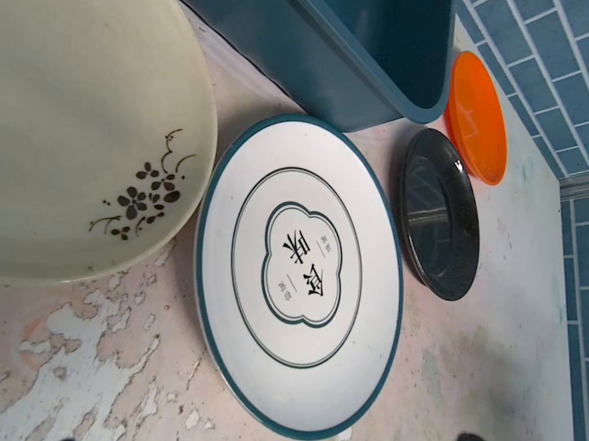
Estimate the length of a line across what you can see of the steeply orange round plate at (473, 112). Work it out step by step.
True span ≈ 15.0 cm
Edges: (458, 56), (493, 184)
Span in the image = √((493 - 458)² + (184 - 56)²) = 133 px
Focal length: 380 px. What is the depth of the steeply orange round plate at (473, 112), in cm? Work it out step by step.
Depth = focal length · true span / span in the image = 380 · 15.0 / 133 = 42.9 cm
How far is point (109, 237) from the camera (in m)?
0.162
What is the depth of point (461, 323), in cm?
39.4
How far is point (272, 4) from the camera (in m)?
0.180
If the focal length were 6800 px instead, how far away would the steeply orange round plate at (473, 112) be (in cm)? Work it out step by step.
Depth = focal length · true span / span in the image = 6800 · 15.0 / 133 = 766.9 cm
